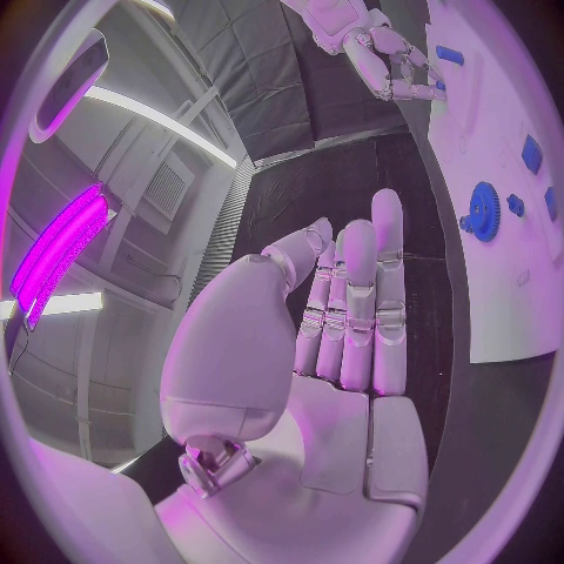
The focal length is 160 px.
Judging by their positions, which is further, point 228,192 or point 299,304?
point 228,192

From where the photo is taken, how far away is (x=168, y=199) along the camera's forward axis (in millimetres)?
1381

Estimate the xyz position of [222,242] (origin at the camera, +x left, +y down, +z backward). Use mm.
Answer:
(525, -278, -1288)

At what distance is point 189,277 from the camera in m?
1.398

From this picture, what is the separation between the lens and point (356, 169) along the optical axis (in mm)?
865

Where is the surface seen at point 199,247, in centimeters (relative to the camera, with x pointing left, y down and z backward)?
(88.2, -29.9, -150.7)

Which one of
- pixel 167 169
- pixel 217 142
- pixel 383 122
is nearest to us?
pixel 383 122

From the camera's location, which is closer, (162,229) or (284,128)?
(284,128)

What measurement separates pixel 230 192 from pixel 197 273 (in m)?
0.756

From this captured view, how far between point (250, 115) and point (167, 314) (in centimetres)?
157.4

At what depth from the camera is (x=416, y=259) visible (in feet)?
1.978

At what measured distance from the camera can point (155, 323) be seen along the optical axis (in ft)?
3.969

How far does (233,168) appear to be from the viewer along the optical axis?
1722 mm

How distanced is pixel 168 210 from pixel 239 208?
863mm

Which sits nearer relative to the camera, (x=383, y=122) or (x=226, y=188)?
(x=383, y=122)

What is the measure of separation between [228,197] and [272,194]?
24.25 inches

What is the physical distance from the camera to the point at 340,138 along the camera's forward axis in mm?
1013

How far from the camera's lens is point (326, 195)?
0.914 metres

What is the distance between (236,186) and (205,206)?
1.450 feet

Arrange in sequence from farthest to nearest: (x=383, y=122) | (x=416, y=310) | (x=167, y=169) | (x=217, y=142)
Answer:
(x=217, y=142)
(x=167, y=169)
(x=383, y=122)
(x=416, y=310)

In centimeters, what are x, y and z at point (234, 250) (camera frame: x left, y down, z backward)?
(38.0, -19.8, -117.5)

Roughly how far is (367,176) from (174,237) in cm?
183.1

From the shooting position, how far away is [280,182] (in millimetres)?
1162
